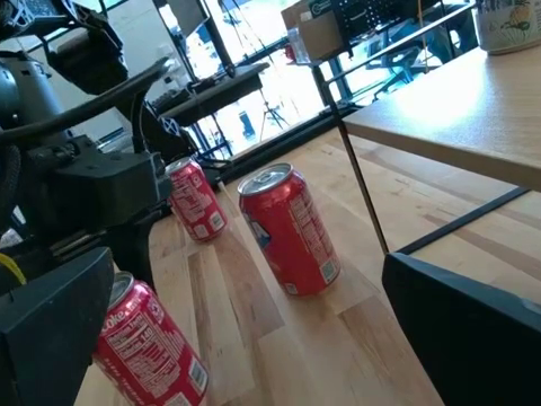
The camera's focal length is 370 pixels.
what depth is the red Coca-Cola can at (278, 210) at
About 32.1 centimetres.

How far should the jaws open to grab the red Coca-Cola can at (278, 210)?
About 6.2 centimetres.

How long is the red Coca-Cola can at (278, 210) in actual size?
About 12.9 centimetres.

